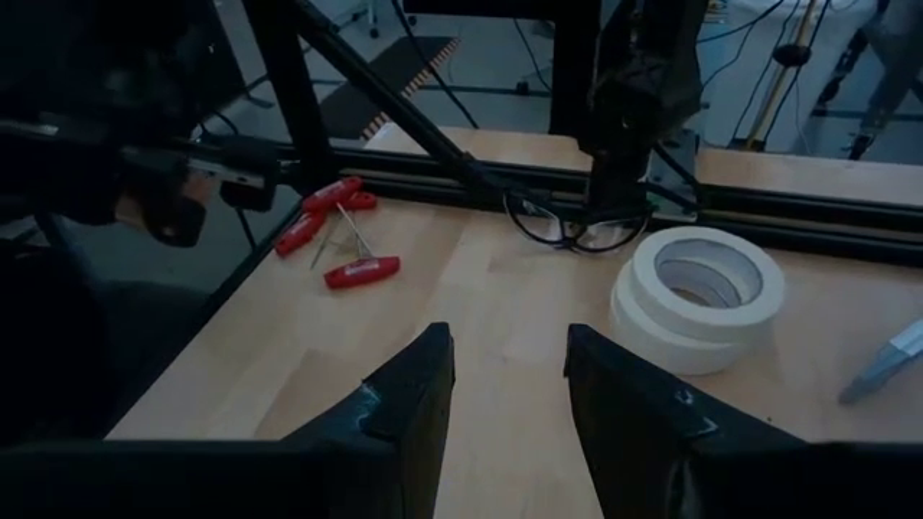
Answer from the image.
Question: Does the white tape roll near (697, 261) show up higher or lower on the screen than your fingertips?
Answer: Higher

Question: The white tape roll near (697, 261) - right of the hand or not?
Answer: Yes

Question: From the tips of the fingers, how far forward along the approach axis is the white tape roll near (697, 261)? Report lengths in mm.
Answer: 280

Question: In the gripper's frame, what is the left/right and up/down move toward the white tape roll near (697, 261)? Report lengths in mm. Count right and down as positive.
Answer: [188, 85]

